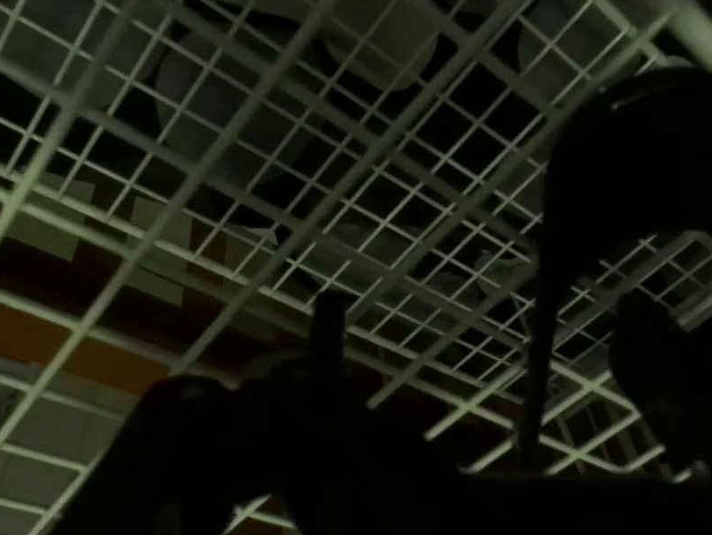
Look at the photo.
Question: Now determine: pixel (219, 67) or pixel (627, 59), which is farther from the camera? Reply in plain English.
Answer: Pixel (219, 67).

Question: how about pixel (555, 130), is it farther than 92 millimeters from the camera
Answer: Yes.

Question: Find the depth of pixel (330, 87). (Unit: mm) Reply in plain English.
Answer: 337 millimeters, roughly.

